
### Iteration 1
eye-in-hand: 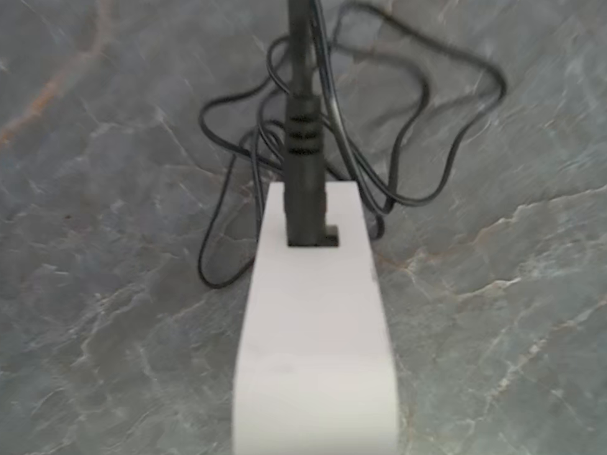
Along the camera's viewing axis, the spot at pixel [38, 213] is 18.6 cm out.
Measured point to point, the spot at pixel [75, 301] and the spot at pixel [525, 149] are 19.4 cm apart.
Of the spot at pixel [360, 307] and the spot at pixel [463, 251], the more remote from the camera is the spot at pixel [463, 251].

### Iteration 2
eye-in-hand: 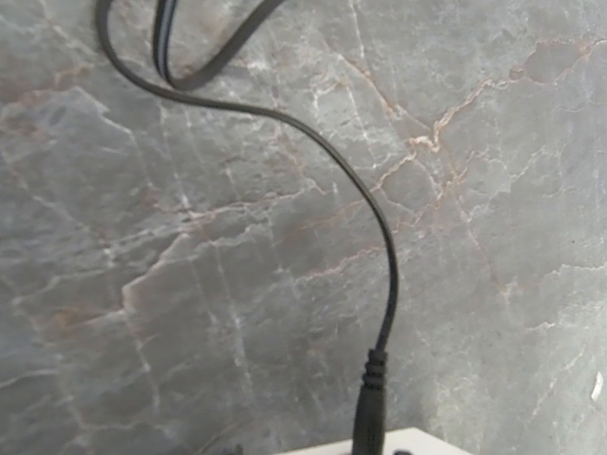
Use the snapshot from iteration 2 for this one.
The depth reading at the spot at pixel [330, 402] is 11.5 cm.
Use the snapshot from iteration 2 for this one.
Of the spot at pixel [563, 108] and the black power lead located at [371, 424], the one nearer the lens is the black power lead located at [371, 424].
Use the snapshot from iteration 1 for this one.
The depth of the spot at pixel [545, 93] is 16.3 cm.
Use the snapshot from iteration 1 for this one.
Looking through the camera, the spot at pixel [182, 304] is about 17.5 cm away.
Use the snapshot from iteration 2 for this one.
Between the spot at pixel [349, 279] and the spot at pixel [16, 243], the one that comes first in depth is the spot at pixel [16, 243].
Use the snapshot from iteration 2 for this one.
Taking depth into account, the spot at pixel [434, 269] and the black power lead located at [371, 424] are 5.9 cm apart.
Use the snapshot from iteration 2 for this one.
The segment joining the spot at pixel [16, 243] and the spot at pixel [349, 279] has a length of 7.9 cm.
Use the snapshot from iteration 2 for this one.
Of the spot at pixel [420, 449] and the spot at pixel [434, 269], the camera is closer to the spot at pixel [420, 449].
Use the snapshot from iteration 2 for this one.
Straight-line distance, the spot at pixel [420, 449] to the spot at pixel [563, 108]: 16.1 cm.
